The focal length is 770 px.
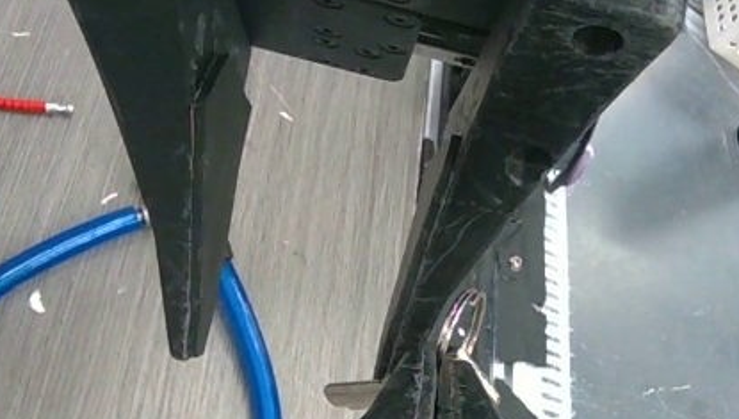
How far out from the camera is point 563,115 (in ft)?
0.414

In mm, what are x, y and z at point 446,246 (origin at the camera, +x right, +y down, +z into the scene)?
(16, 8, 154)

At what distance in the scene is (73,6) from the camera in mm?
128

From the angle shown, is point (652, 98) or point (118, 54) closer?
point (118, 54)

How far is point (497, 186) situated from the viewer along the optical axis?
0.468 feet

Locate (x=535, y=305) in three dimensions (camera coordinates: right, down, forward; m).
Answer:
(0.113, 0.066, 0.513)

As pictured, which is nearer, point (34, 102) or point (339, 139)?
point (34, 102)

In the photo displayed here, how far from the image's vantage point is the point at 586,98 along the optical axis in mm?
122

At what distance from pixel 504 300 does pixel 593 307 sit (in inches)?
3.38

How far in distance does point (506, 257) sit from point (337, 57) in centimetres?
35.2

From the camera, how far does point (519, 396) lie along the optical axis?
1.548ft

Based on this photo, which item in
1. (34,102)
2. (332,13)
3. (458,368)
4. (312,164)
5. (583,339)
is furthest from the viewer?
(583,339)

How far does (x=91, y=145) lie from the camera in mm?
405

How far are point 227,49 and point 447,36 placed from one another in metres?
0.044

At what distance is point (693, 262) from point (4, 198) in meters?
0.522

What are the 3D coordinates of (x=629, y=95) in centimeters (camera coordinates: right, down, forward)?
(23.9, -10.4, 69.5)

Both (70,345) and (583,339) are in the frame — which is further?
(583,339)

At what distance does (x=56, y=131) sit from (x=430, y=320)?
0.294 metres

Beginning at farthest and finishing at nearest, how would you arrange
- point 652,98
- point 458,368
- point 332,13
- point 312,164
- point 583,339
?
point 652,98 → point 583,339 → point 312,164 → point 332,13 → point 458,368

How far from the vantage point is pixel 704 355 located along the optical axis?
590mm

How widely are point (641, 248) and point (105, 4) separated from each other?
0.552m

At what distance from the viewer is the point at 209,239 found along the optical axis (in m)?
0.170

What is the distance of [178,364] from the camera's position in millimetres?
376
